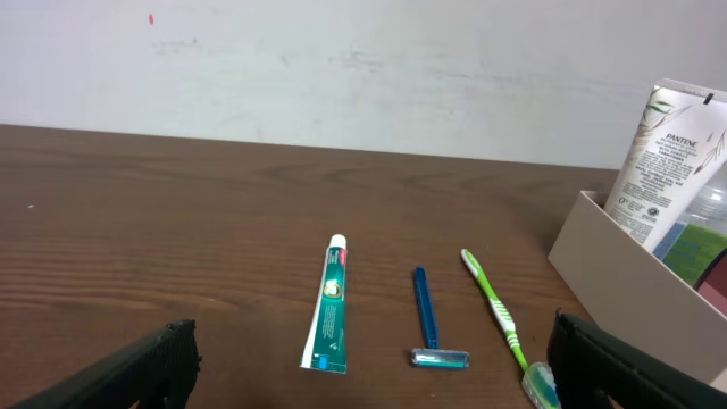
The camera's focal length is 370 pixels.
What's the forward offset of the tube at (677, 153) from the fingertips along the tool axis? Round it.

The tube at (677, 153) is 22 cm ahead.

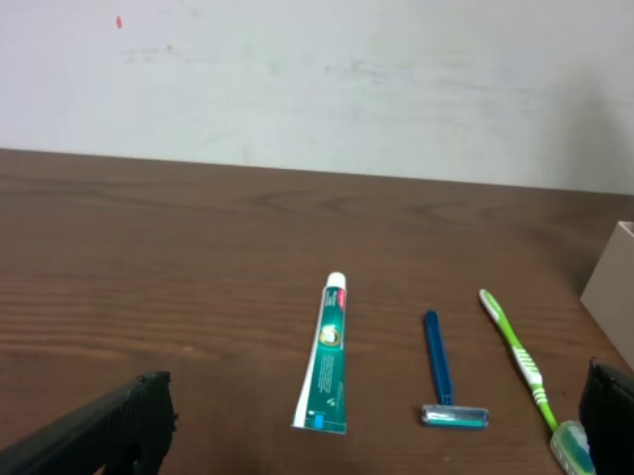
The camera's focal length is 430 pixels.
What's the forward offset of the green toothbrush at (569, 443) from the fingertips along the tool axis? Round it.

The green toothbrush at (569, 443) is 11 cm ahead.

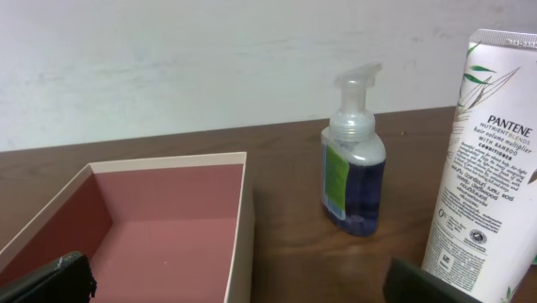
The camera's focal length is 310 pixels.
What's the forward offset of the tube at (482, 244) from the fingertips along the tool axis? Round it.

The tube at (482, 244) is 7 cm ahead.

